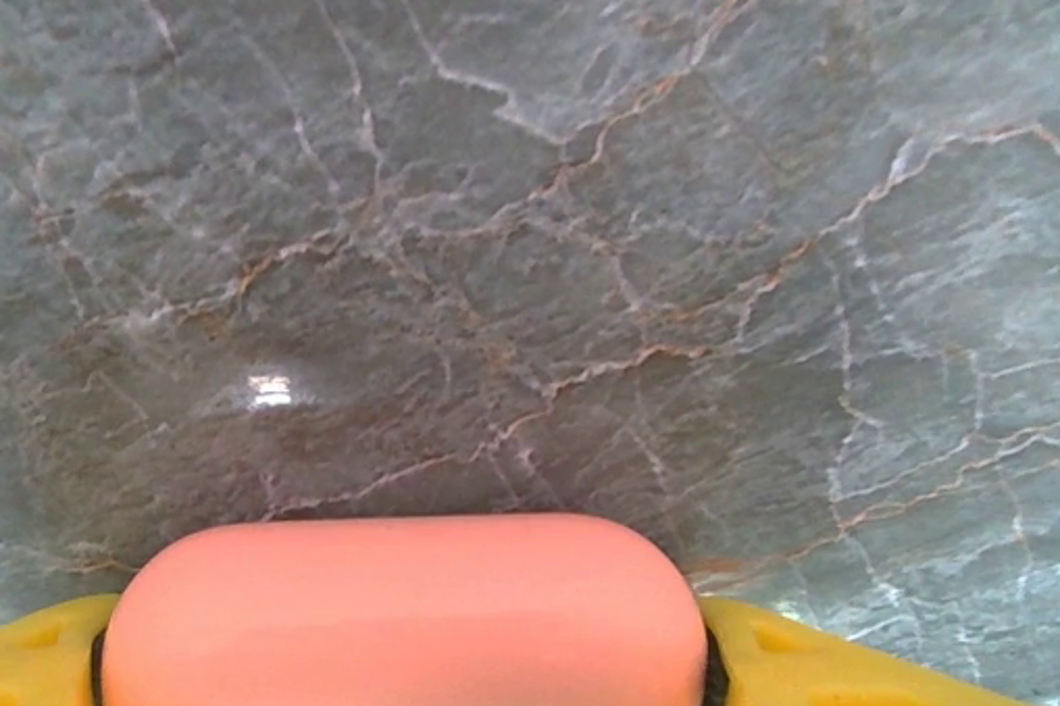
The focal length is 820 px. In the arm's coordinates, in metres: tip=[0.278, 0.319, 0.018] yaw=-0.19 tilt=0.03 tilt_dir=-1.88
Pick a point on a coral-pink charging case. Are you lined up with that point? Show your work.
Coral-pink charging case: pixel (398, 657)
Spot straight below the gripper: (419, 641)
Gap right in the picture ≈ -0.001 m
Gap up in the picture ≈ 0.016 m
Picture right, in the arm's axes = (cos(yaw), sin(yaw)) = (cos(-0.19), sin(-0.19)) = (0.982, -0.189)
Picture up, in the arm's axes = (-sin(yaw), cos(yaw)) = (0.189, 0.982)
Move = gap right × picture right + gap up × picture up = -0.001 × (0.982, -0.189) + 0.016 × (0.189, 0.982) = (0.002, 0.016) m
New position = tip + move = (0.278, 0.319) + (0.002, 0.016) = (0.280, 0.335) m
Distance to move = √(0.002² + 0.016²) = 0.016 m
Lined up (within 0.02 m)? 0.016 < 0.02, so yes
